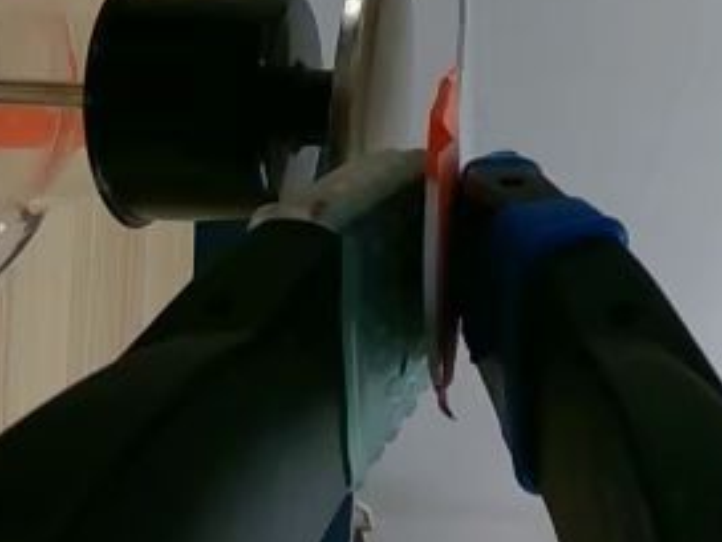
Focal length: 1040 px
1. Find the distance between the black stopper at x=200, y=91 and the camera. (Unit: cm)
around 14.7 cm
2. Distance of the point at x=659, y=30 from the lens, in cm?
around 124.1 cm
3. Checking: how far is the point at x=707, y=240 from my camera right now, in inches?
around 63.2 in
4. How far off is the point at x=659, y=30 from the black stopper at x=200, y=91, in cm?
around 119.4 cm
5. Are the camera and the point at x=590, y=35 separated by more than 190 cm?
nope
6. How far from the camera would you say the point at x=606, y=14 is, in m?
around 1.234 m
